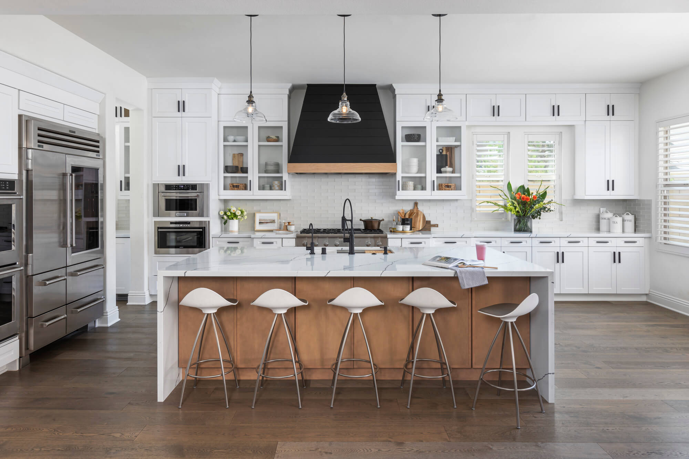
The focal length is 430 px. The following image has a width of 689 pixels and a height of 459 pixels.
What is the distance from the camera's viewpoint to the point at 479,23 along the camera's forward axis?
391 centimetres

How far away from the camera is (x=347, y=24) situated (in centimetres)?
395

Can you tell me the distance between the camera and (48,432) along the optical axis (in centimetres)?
257

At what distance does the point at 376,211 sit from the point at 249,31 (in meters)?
3.10

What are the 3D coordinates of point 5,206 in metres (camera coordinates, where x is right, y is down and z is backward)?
(-2.59, -0.17, -3.31)

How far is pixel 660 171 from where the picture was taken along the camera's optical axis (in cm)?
561

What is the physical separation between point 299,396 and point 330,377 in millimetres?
408

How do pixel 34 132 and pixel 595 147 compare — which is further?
pixel 595 147

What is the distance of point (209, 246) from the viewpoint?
5.71 metres

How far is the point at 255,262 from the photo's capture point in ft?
10.7

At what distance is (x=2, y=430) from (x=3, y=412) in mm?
275

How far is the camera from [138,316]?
201 inches

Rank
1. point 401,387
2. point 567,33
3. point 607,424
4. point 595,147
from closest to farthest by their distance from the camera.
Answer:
point 607,424 → point 401,387 → point 567,33 → point 595,147

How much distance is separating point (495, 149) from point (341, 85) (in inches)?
96.3

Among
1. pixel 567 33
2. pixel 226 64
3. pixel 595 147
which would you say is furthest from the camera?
pixel 595 147

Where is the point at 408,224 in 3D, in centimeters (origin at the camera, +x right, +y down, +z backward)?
(87, -7, -592)

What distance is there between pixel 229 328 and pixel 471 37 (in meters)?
3.50

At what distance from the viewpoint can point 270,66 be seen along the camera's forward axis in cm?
516

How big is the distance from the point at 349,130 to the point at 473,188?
2.06 meters

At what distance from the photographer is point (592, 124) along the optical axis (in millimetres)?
5980

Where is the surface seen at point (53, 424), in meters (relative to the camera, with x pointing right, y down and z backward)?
(-1.79, 1.20, -2.66)

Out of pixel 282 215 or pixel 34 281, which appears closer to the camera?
pixel 34 281

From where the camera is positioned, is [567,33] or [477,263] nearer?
[477,263]
